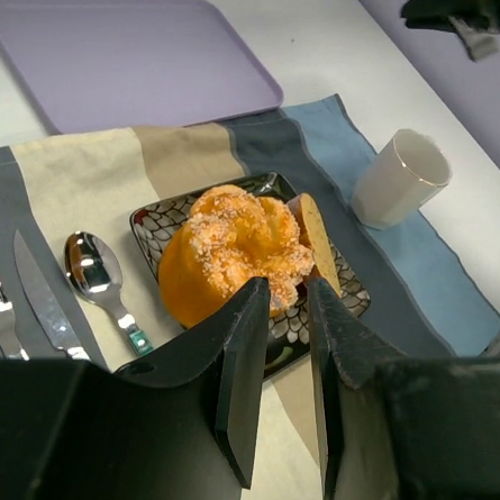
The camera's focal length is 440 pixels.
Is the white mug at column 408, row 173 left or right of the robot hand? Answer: right
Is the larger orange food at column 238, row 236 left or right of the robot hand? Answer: left
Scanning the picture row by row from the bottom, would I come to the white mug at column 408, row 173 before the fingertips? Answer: no
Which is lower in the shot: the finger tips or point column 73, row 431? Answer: point column 73, row 431
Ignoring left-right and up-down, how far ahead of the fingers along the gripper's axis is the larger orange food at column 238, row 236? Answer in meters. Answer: 0.144
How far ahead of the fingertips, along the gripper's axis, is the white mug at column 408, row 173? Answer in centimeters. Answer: 26.9
